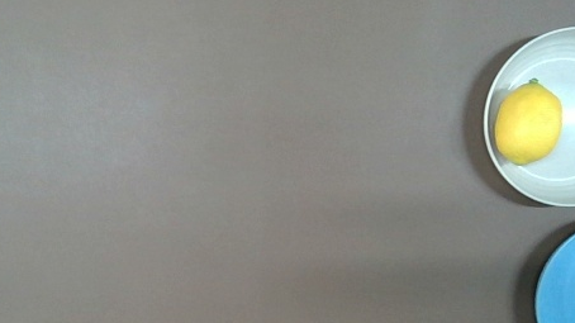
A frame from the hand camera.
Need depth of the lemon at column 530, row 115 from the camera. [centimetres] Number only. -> 50.1
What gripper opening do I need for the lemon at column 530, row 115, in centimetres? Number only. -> 7.0
